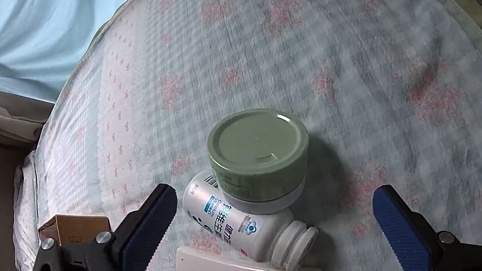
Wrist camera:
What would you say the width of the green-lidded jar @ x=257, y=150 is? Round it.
roughly 6 centimetres

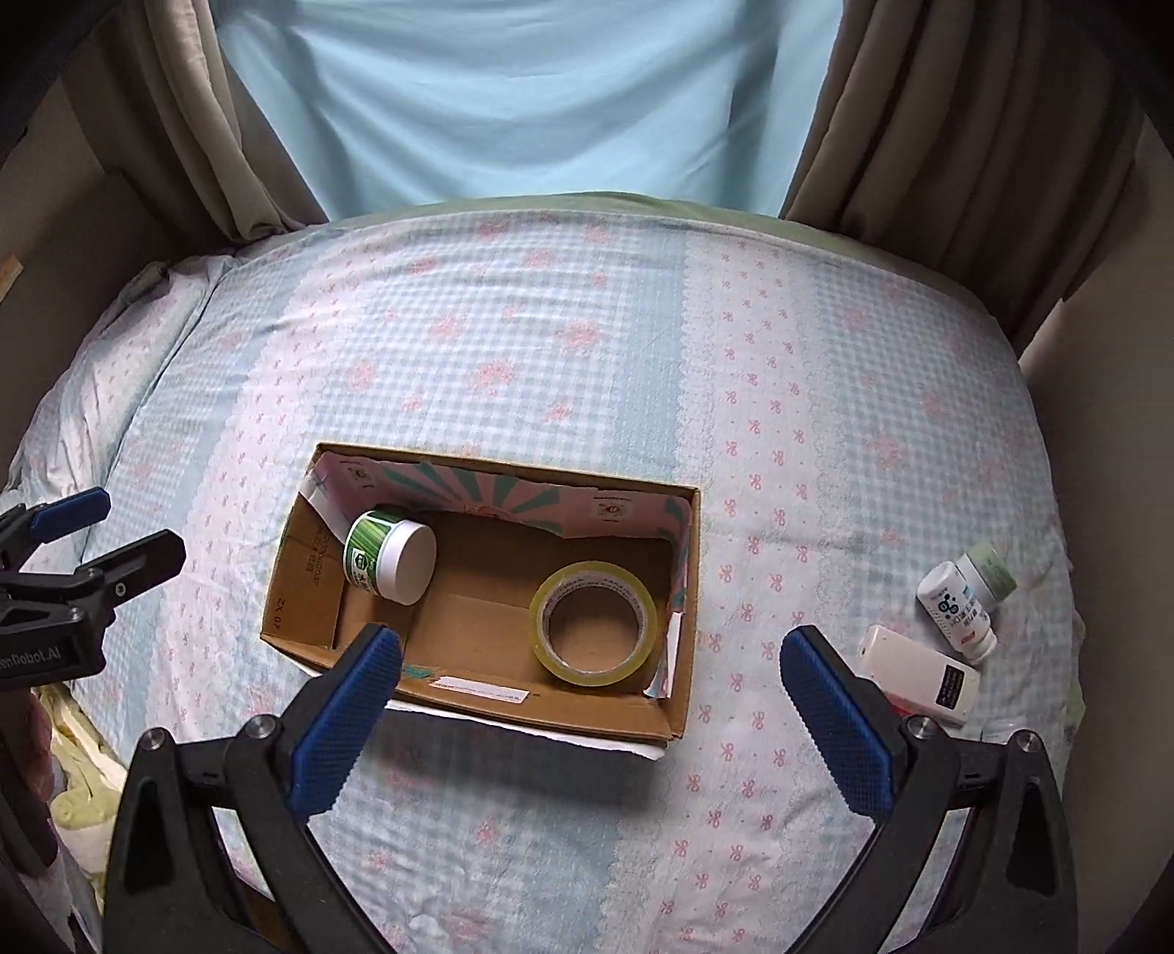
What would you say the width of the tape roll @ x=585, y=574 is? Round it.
roughly 9 centimetres

